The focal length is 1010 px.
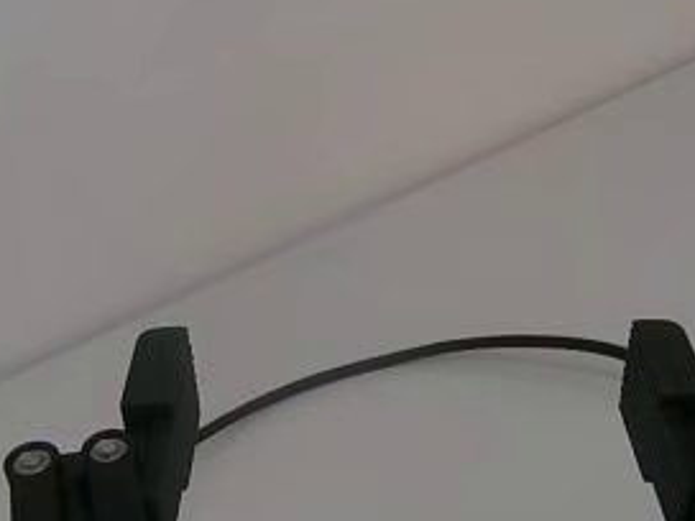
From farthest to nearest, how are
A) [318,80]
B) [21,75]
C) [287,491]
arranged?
[318,80] → [21,75] → [287,491]

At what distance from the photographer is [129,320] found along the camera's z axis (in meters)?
0.497

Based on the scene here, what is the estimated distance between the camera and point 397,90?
53.0 centimetres

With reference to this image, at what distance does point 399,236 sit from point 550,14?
0.171m

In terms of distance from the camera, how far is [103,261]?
47.9 cm

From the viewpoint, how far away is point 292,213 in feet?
1.713

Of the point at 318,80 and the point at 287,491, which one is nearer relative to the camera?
the point at 287,491

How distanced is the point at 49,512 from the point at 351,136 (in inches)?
15.71

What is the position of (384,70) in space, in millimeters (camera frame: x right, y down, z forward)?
(20, -99, 522)

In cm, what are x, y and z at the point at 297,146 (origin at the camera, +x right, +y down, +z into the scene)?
(-2.5, -5.8, 51.1)

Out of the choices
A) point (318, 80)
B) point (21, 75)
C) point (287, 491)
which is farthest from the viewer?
point (318, 80)

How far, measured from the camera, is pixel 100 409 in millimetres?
464

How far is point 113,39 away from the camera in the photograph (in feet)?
1.469

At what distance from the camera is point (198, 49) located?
468 mm

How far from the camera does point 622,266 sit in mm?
417

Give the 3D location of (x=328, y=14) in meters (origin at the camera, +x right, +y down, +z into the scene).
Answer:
(-0.009, -0.121, 0.496)

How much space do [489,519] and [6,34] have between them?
279mm

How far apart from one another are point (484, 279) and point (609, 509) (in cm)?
14.4

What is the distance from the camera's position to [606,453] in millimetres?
334

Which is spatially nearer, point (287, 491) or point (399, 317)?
point (287, 491)

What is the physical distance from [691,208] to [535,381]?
132mm

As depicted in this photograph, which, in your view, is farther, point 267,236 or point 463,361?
point 267,236

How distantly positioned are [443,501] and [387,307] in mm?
125
